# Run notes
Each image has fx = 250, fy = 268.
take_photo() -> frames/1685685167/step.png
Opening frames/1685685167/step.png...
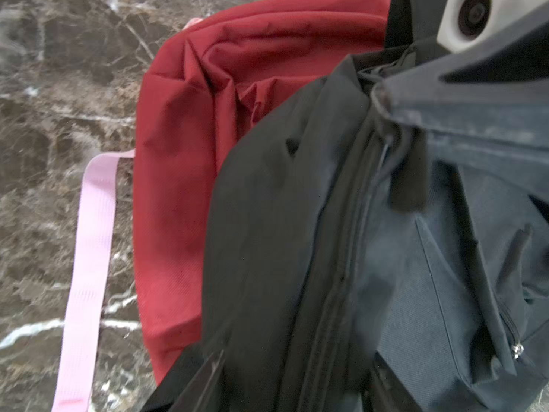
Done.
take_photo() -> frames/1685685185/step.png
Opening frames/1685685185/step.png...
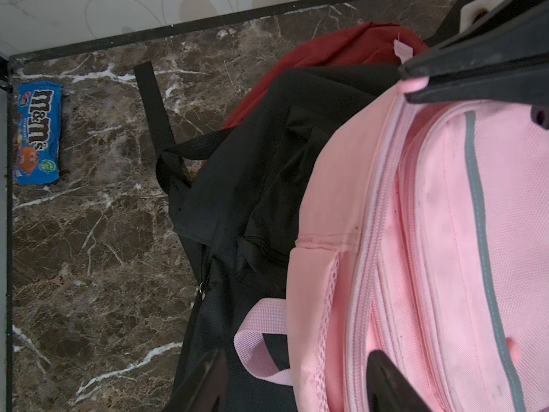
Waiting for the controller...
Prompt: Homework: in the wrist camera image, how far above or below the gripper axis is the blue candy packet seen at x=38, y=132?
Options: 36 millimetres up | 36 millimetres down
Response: 36 millimetres up

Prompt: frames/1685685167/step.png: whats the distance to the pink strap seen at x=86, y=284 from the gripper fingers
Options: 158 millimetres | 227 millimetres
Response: 227 millimetres

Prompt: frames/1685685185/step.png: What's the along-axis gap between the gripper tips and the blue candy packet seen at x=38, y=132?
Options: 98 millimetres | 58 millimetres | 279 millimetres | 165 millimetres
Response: 279 millimetres

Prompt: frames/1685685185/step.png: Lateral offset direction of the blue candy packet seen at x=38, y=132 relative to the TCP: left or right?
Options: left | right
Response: left

